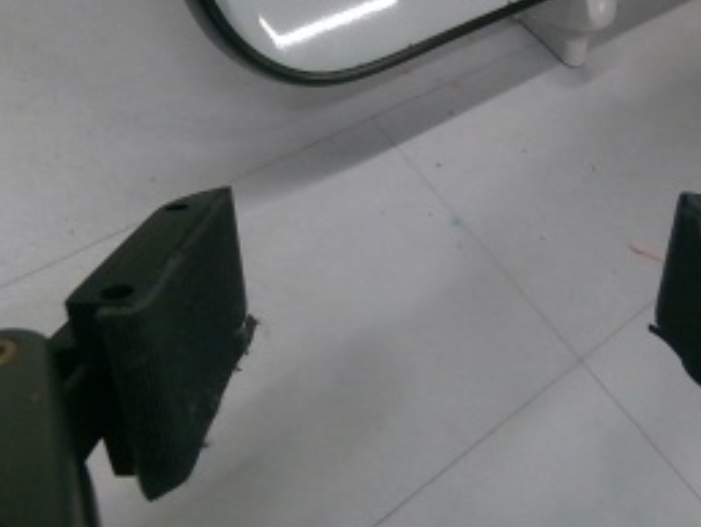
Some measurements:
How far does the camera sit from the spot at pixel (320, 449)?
0.132 m

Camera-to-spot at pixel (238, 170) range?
0.167 m

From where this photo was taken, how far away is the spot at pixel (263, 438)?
0.132 m

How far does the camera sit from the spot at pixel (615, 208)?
0.170 m

